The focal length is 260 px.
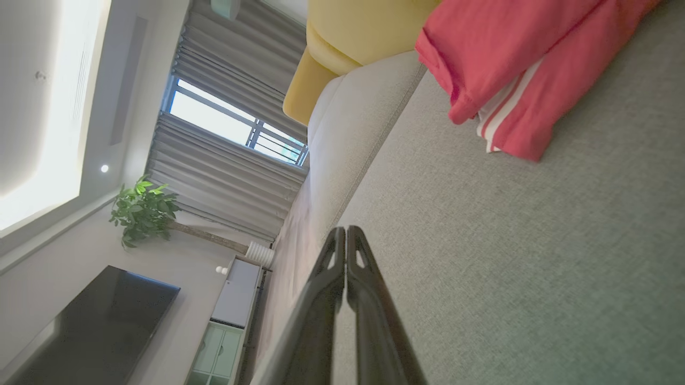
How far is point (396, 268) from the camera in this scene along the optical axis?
231mm

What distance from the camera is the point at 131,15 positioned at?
2.453m

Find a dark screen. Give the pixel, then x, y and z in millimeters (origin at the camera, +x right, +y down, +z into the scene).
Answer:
[91,326], at (-1995, 905, 2001)

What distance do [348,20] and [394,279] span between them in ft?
2.792

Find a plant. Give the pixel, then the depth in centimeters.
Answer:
[142, 210], 289.6 centimeters

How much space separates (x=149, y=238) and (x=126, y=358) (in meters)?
1.606

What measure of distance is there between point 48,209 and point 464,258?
3.844m

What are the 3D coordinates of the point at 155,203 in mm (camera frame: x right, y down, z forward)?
(-2163, -110, 3011)

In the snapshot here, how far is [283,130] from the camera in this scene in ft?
11.640

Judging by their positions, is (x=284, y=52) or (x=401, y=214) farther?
(x=284, y=52)

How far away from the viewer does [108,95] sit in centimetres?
268.1

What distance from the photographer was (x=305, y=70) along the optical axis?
2.451 metres

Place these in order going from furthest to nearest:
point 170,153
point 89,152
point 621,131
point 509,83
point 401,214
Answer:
point 170,153 > point 89,152 > point 401,214 > point 509,83 > point 621,131

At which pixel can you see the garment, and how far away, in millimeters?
(514,59), 156 millimeters

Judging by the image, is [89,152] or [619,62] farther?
[89,152]

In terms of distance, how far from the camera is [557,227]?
13.3 cm

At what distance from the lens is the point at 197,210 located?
3.917 meters

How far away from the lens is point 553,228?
135 mm

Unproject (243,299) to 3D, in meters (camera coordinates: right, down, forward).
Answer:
(-0.995, 0.868, 2.637)

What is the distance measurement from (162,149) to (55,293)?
207.2 cm
